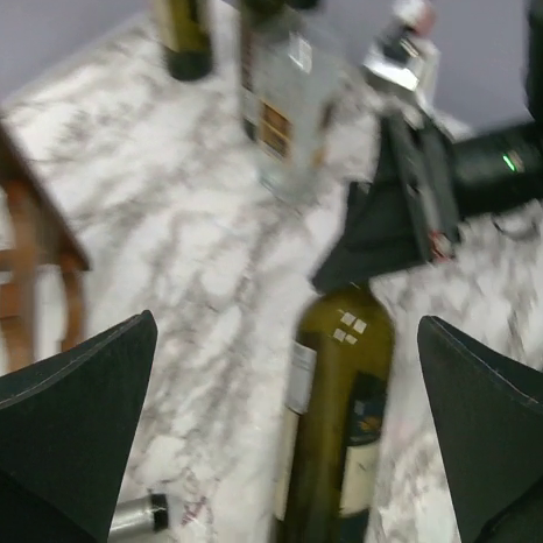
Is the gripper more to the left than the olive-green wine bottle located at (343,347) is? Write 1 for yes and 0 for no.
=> 1
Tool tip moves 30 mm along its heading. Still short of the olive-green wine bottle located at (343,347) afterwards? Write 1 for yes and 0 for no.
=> 1
